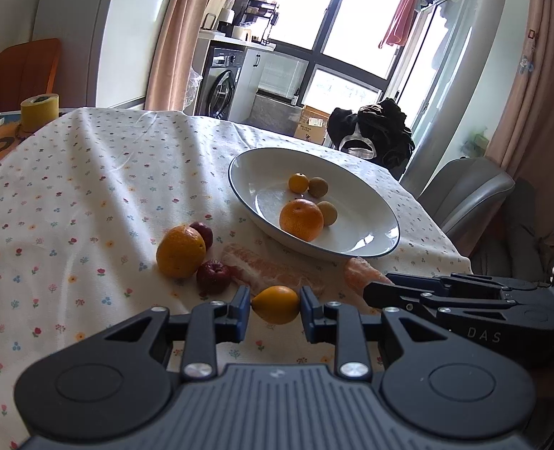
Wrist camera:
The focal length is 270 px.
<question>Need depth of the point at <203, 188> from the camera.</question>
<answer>Around 28.6 cm.</answer>
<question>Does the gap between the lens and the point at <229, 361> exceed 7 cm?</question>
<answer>yes</answer>
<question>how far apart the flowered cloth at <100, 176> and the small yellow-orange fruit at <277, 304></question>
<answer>Around 23.6 cm, point to point.</answer>
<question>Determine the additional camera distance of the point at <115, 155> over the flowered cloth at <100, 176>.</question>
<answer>Just about 5.9 cm.</answer>
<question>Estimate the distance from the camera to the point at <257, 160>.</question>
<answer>Maybe 32.6 cm.</answer>
